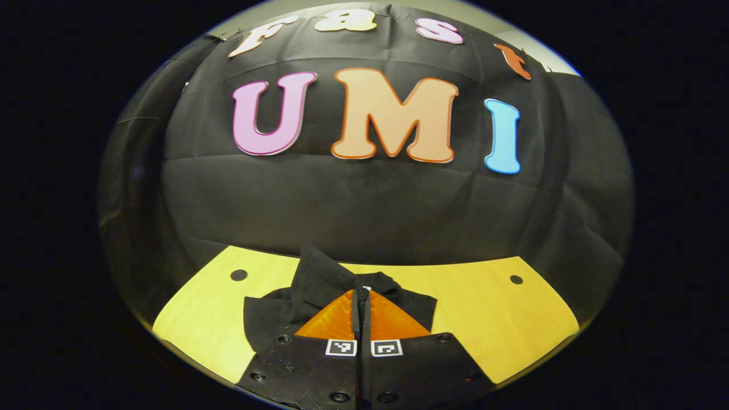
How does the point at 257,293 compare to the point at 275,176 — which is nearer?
the point at 257,293

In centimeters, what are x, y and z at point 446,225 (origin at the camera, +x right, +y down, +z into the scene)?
(24.2, 6.1, 49.3)

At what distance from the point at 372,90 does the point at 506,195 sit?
520 millimetres

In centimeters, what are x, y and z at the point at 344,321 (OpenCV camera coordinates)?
(-1.2, 7.8, 8.8)

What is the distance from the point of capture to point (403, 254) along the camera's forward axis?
0.534m

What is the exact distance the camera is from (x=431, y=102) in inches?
15.19

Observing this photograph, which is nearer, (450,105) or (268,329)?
(268,329)

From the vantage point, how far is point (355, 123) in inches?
16.13

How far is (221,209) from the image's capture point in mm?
475

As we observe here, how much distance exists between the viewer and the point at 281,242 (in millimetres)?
519

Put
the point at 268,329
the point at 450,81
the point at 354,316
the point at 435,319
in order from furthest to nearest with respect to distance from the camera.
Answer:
the point at 450,81 > the point at 435,319 > the point at 268,329 > the point at 354,316

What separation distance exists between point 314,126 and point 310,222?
304mm

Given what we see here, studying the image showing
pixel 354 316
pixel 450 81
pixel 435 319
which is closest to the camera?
pixel 354 316

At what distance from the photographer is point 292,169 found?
0.453m

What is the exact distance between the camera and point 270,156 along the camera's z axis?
441 mm

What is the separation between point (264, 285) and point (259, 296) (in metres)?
0.047

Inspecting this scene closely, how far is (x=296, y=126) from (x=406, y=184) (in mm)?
346

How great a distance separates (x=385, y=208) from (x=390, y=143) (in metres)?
0.198

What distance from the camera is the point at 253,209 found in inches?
19.03

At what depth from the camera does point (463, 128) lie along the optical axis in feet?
1.333

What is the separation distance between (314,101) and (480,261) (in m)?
0.779

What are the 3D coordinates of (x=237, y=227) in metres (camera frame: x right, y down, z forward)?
(-0.427, 0.076, 0.498)
